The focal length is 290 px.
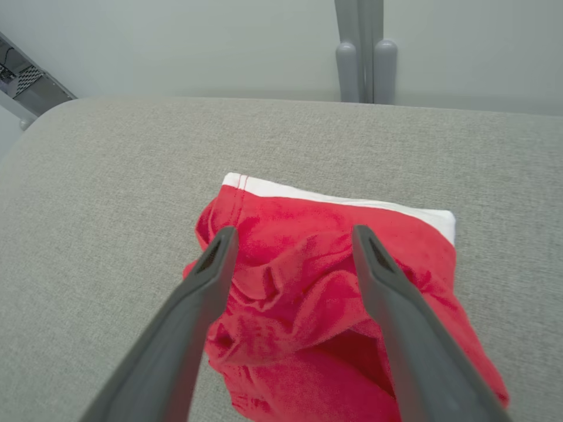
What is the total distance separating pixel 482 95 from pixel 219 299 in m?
0.639

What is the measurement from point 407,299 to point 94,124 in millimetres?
473

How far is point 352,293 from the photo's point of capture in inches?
5.02

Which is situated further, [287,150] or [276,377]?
[287,150]

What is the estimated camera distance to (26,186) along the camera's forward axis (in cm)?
38.6

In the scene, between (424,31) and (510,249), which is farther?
(424,31)

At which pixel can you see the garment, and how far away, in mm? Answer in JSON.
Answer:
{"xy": [295, 281], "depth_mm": 138}

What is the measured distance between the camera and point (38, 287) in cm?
29.1

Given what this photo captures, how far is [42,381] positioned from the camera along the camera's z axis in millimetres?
247

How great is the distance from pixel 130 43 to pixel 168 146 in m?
0.549

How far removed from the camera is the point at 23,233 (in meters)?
0.339

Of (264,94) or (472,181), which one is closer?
(472,181)

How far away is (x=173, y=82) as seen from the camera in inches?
30.86

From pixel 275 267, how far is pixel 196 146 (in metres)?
0.227

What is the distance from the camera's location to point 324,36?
1.727ft

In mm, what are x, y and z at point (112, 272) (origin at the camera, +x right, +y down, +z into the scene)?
(-158, 58, 271)

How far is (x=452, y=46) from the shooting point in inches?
18.38

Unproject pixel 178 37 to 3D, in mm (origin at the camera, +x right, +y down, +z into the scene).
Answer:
(-228, -384, 635)
